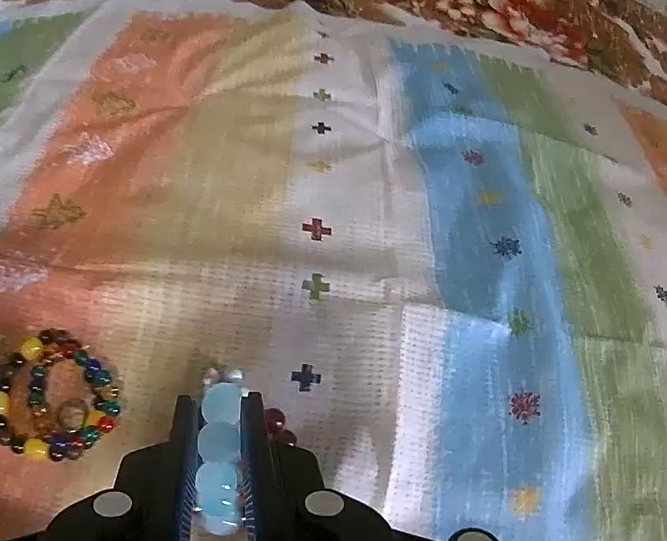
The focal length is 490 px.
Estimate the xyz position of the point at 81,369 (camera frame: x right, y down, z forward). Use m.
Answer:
(-0.143, 0.057, 0.248)

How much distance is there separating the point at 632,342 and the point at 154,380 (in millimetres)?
352

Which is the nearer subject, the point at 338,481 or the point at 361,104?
the point at 338,481

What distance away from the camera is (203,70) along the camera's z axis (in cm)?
44.2

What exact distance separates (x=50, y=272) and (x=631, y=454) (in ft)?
1.35

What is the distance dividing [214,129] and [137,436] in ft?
0.85

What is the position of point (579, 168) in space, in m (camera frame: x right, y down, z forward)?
(0.262, -0.106, 0.456)

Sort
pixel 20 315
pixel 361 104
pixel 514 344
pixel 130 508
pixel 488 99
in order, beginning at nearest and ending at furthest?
1. pixel 130 508
2. pixel 20 315
3. pixel 514 344
4. pixel 361 104
5. pixel 488 99

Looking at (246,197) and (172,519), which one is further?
(246,197)

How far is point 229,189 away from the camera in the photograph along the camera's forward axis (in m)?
0.35

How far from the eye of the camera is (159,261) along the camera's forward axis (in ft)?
0.96

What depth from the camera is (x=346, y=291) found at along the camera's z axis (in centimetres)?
29.9

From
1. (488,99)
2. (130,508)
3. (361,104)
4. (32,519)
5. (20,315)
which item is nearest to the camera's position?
(130,508)

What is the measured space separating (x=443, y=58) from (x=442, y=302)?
0.36 m

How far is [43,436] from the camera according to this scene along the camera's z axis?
216 mm

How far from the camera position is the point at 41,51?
1.446 feet

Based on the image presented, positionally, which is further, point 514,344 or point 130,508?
point 514,344

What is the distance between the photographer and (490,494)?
0.811ft

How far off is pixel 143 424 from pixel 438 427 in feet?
0.55

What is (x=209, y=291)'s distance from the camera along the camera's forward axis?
28.6 centimetres

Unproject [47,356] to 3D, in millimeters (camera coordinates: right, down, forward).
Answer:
(-166, 50, 246)

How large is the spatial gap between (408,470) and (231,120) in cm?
30.9

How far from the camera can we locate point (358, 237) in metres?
0.34
